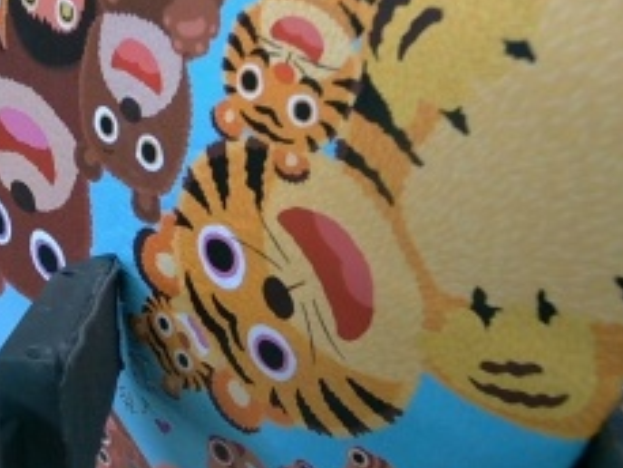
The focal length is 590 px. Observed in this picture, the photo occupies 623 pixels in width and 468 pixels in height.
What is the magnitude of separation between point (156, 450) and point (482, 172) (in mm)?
81

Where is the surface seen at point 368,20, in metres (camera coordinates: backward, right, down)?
(-0.066, 0.006, -0.023)

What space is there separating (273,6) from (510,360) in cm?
4.8

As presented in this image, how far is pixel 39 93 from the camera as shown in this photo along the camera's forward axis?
0.09 meters

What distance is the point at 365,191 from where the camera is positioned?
7.1cm

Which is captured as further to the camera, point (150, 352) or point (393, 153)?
point (150, 352)

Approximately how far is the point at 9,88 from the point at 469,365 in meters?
0.09

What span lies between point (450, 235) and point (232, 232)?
1.14 inches

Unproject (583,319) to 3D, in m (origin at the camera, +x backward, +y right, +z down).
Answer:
(-0.064, 0.027, 0.009)

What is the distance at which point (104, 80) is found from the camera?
0.278ft

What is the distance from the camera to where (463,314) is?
6.9 cm

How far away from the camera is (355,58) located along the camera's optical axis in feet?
0.22

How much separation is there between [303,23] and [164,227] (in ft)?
0.12

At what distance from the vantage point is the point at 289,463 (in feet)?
0.29

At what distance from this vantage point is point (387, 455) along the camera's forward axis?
0.262 feet

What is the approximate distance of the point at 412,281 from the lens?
0.233ft

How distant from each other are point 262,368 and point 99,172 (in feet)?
0.13

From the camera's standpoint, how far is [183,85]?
0.08 metres

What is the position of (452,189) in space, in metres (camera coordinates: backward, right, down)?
(-0.066, 0.015, -0.005)

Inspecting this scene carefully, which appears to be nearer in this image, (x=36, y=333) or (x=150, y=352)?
(x=36, y=333)
